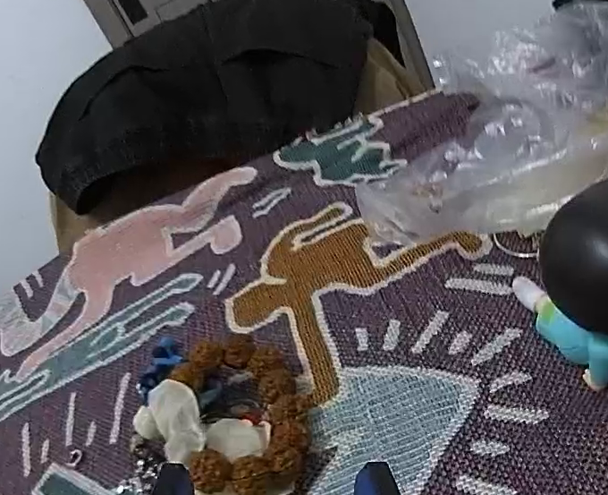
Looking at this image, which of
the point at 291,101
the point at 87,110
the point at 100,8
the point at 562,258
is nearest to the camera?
the point at 562,258

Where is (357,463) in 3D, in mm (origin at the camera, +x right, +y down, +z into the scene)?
(25, 97, 237)

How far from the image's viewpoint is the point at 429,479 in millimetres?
213

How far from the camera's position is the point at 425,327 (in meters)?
0.293

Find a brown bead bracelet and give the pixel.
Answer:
(261, 413)

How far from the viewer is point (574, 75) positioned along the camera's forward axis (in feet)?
1.047

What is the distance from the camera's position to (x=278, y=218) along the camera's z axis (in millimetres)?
455

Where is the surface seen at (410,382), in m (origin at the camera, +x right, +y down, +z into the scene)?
(0.053, 0.065, 0.263)

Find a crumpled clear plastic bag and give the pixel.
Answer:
(602, 126)

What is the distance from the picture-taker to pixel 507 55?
35.3 centimetres

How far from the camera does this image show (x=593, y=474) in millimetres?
181

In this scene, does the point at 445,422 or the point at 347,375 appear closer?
the point at 445,422

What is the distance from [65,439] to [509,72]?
38.8 cm

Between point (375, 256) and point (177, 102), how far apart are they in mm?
441

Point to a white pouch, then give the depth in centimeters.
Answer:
[176,417], 24.1 centimeters

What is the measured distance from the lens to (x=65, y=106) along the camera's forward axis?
727 mm

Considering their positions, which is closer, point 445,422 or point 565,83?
point 445,422

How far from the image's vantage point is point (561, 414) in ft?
0.700

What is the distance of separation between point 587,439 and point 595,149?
12.4 cm

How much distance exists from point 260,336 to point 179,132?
0.434m
